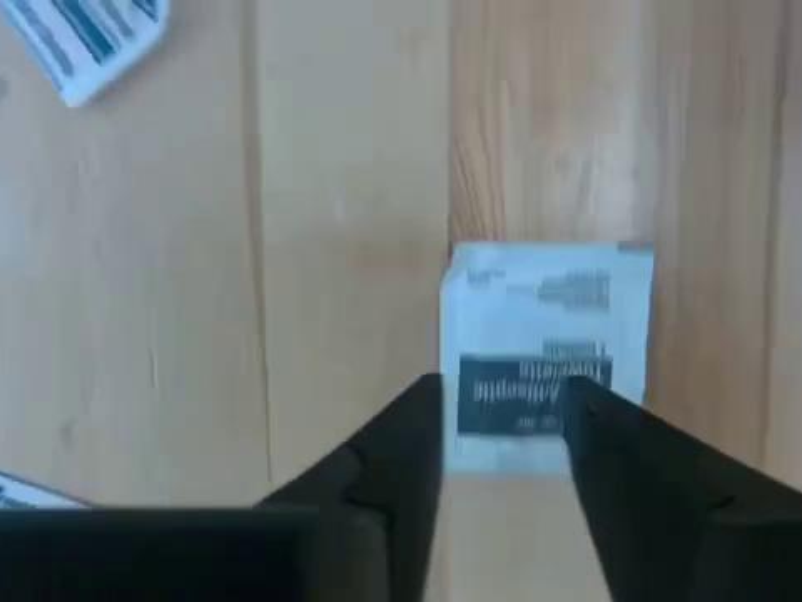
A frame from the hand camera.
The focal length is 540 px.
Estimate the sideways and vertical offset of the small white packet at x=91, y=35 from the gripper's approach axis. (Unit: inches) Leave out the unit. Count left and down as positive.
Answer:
(3.6, -2.7)
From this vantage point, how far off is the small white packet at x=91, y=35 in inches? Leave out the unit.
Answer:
4.7
